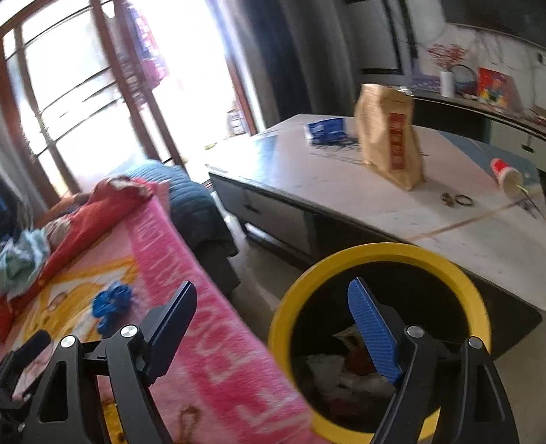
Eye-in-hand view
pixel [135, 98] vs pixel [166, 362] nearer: pixel [166, 362]
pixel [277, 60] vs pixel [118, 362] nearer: pixel [118, 362]
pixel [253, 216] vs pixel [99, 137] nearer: pixel [253, 216]
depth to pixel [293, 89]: 170 cm
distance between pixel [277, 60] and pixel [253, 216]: 135 cm
